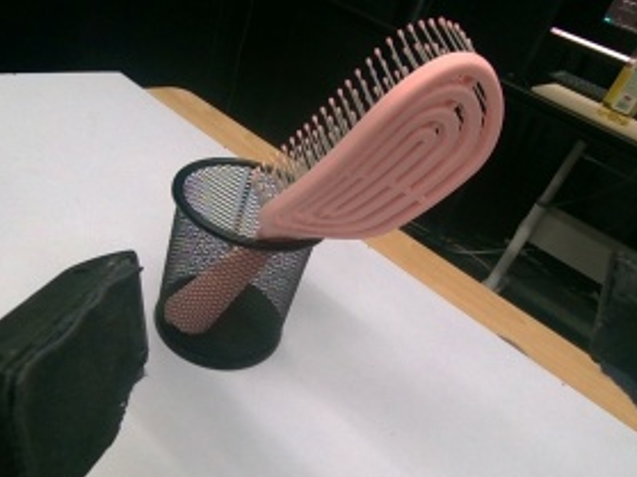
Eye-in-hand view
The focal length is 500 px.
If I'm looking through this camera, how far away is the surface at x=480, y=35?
Approx. 5.0 feet.

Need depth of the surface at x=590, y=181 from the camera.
Approx. 5.2 feet.

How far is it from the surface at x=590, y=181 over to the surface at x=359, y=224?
Approx. 5.3 feet.

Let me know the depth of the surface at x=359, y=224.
Approx. 0.8 feet.

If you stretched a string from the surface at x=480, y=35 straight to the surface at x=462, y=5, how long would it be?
Approx. 0.4 feet.

